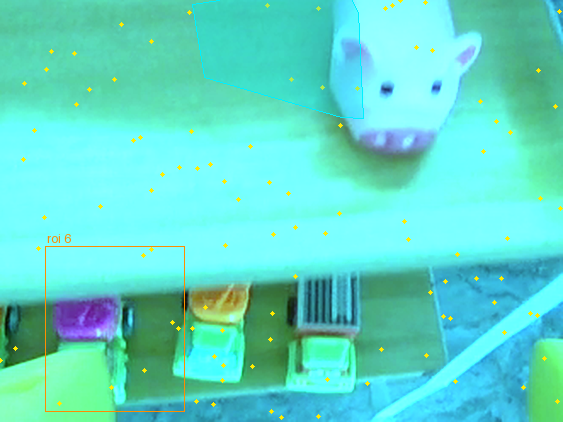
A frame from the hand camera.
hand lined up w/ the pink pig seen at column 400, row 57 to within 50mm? Yes.
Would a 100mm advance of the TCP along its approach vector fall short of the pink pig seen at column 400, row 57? No.
